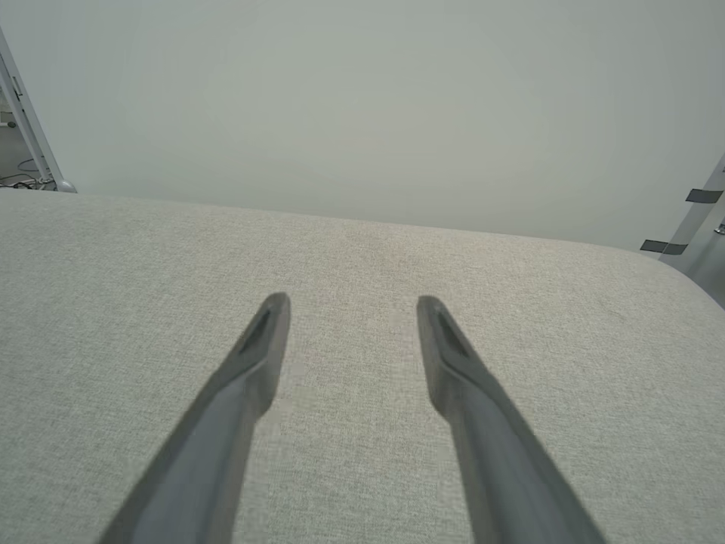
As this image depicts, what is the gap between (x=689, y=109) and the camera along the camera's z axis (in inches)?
19.55

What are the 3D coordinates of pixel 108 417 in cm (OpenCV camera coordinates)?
(-16.1, 9.2, 22.1)

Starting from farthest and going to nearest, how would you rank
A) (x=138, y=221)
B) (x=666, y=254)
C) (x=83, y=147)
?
(x=83, y=147), (x=666, y=254), (x=138, y=221)

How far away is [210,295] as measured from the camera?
0.315m

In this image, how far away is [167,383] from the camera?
0.797 feet

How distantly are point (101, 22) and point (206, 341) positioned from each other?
1.999ft

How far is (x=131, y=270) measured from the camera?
0.335 m

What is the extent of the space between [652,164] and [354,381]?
0.563 metres

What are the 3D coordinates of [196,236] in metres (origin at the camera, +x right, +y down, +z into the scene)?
(-0.181, -0.038, 0.394)

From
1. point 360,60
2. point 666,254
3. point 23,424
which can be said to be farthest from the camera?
point 666,254

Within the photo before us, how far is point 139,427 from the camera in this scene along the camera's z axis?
0.219 m

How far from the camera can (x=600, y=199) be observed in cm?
59.2

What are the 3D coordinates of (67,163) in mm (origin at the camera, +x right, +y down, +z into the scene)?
(-624, -230, 731)

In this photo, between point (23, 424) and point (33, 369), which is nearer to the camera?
point (23, 424)

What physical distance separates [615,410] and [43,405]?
1.267 ft

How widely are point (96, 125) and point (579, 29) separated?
0.806 metres

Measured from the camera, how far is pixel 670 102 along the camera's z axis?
49.6cm

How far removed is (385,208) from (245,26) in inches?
13.96

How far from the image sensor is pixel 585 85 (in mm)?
502

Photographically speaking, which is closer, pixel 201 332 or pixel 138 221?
pixel 201 332

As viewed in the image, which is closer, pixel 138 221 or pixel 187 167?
pixel 138 221

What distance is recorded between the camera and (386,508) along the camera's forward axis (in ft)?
0.655

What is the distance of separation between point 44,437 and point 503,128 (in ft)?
2.012
